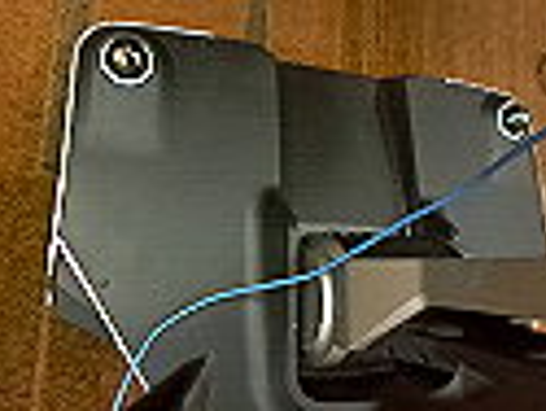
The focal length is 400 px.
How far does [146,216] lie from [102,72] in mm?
158

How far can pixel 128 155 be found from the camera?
0.407m

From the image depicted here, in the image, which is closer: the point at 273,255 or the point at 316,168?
the point at 273,255

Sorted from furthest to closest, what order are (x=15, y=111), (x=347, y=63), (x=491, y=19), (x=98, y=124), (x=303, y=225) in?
(x=491, y=19), (x=347, y=63), (x=15, y=111), (x=303, y=225), (x=98, y=124)

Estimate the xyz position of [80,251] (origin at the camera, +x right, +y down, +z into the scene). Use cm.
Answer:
(-18.2, 4.4, 37.4)

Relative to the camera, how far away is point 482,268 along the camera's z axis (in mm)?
231

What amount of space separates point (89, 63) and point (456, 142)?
476 millimetres

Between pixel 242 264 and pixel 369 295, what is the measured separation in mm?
143

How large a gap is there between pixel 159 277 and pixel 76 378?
1.208 ft

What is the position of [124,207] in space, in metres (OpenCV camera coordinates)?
(-0.148, 0.002, 0.395)

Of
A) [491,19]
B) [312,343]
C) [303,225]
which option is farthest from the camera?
[491,19]

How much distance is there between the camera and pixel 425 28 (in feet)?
2.993

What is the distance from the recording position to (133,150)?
0.409m

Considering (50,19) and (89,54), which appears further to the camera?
(50,19)

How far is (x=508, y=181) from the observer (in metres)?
0.579

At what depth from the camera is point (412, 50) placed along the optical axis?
90.1 cm

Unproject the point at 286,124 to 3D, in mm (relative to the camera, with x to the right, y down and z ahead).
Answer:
(17, -104, 509)

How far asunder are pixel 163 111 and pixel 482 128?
0.451 metres

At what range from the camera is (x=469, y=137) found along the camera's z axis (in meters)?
0.569

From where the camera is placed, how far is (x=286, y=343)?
1.238 feet

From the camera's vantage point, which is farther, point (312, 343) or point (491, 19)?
point (491, 19)

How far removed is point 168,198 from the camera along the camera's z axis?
40.8 centimetres

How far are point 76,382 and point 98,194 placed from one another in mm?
395
